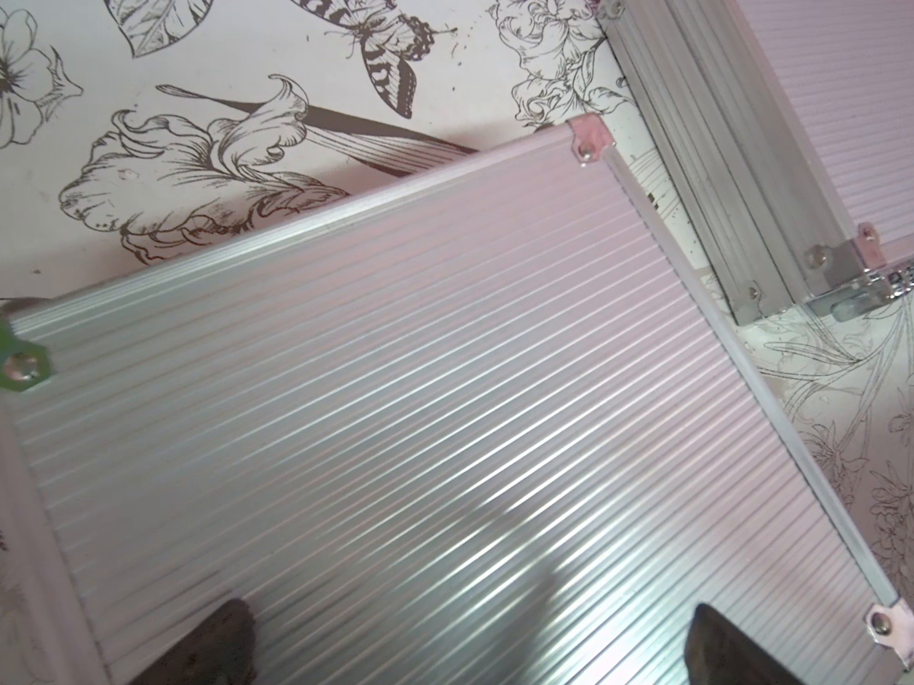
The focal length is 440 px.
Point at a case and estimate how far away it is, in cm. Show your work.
Location: (423, 419)
Edge pixels: (47, 649), (775, 402)
Apparent span = sqrt((775 - 47)^2 + (649 - 402)^2) = 769 px
Physical span ≈ 21.0 cm
Depth = focal length * physical span / apparent span = 440 * 21.0 / 769 = 12.0 cm
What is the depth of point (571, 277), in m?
0.146
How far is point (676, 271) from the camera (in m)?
0.157
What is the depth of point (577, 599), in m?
0.116
